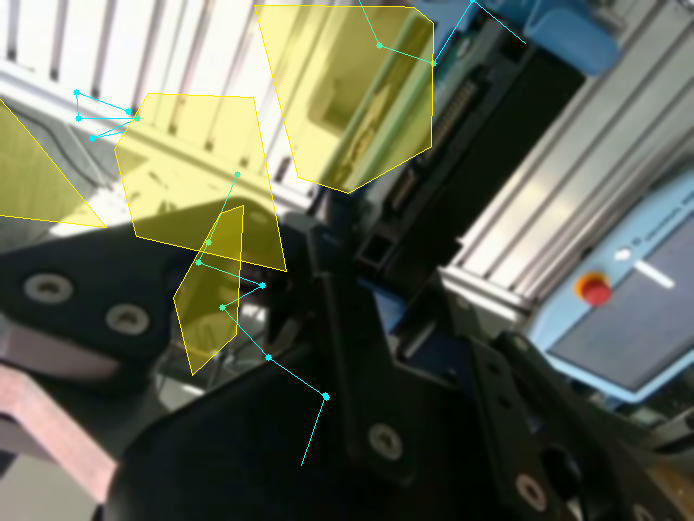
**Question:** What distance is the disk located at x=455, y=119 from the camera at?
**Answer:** 10.7 centimetres

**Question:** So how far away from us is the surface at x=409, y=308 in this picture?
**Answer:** 13.4 centimetres

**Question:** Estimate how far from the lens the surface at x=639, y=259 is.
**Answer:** 48.0 centimetres

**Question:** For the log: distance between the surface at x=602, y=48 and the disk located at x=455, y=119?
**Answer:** 3.3 centimetres

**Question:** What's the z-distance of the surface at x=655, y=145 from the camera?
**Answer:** 44.5 centimetres

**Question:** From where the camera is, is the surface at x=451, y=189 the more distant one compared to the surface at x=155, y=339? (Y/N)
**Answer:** Y

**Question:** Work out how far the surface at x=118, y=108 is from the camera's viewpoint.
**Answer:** 43.7 centimetres

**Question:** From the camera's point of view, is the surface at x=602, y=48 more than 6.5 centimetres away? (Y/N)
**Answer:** Y

